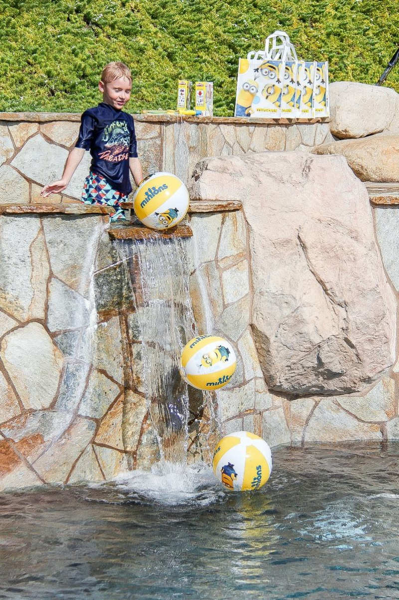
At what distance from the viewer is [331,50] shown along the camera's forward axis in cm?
2556

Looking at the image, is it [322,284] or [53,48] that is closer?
[322,284]

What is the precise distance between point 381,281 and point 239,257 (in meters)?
1.28

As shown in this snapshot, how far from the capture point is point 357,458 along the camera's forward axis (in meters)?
10.4

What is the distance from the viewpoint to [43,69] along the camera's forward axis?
2125 centimetres

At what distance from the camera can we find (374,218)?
1112cm

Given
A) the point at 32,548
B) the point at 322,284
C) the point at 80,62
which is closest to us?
the point at 32,548

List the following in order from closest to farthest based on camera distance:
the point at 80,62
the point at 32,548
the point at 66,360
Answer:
1. the point at 32,548
2. the point at 66,360
3. the point at 80,62

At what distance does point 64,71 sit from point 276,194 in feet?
36.8

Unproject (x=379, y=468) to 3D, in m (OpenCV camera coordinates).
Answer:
(1.26, 1.17, 9.93)

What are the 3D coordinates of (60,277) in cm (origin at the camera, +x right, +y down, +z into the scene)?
(-88, -14, 899)

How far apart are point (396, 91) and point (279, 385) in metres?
15.6

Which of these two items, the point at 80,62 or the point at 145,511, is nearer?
the point at 145,511

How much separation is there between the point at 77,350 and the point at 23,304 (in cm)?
51

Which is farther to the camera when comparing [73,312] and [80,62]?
[80,62]

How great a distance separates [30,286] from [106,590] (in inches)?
107

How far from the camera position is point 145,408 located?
9.45 m

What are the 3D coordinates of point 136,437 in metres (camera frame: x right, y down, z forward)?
(-0.41, 0.90, 9.40)

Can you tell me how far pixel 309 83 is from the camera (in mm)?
19984

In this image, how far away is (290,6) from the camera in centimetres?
2605

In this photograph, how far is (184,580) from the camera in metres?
6.82

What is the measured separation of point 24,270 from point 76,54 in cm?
1349

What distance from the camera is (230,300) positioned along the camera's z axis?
10.4 m
